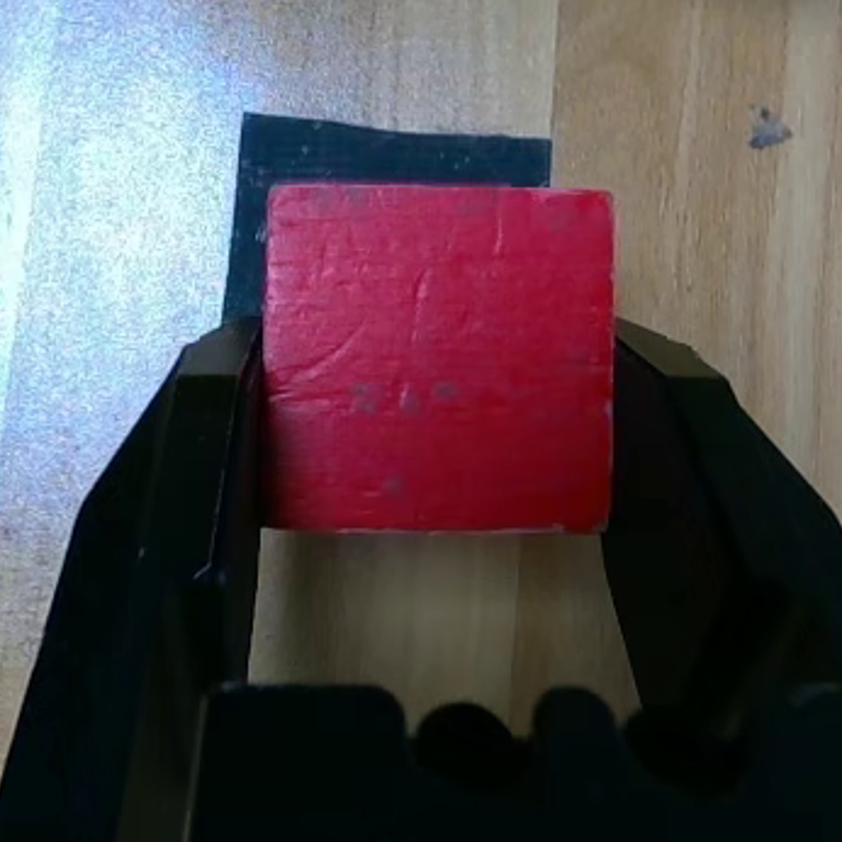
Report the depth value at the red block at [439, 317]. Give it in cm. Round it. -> Maybe 12 centimeters.
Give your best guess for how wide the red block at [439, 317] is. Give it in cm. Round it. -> roughly 4 centimeters
